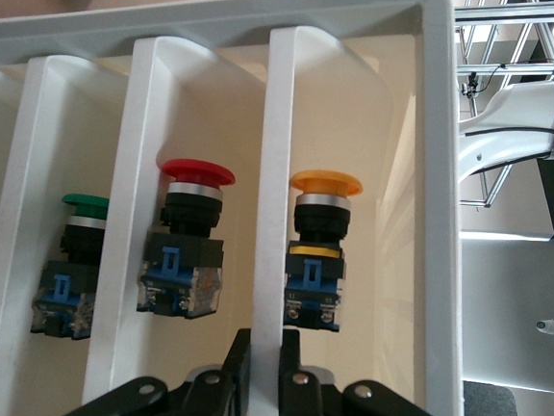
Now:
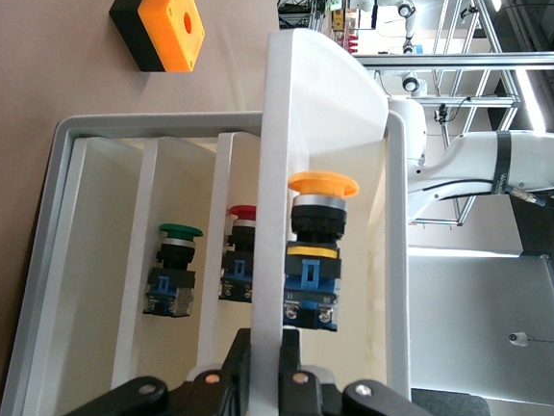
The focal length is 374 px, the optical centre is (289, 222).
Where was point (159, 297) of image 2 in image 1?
[53, 307]
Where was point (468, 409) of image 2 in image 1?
[492, 400]
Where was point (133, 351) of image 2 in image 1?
out of view
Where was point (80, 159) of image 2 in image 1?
out of view
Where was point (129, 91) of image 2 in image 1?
[53, 12]
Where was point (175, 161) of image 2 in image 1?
[89, 99]
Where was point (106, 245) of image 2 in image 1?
out of view
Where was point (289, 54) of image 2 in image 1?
out of view
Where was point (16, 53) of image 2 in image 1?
out of view
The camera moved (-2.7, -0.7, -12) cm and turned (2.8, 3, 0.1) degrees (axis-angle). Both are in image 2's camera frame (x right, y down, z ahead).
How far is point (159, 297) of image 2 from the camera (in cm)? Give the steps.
In image 1: (53, 307)
Lens distortion: small
Without the rotation = (53, 307) rotated by (-2.8, -3, -0.1) degrees = (22, 330)
Parallax in x = 22 - 159 = -137 px
Pixels from centre = 22 - 289 = -267 px
Depth = (focal length × move right - pixels from centre × move ahead) / parallax = (374 × (-2.7) - (-267) × (-12)) / (-137) = (-1009.8 - 3204) / (-137) = -4213.8 / (-137) = 30.8 cm
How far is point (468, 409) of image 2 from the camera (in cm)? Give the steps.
In image 1: (492, 400)
Lens distortion: small
Without the rotation = (492, 400) rotated by (-2.8, -3, -0.1) degrees = (472, 417)
Parallax in y = 417 - 409 = 8 px, too small to triangulate
Estimated depth ≈ 240.3 cm
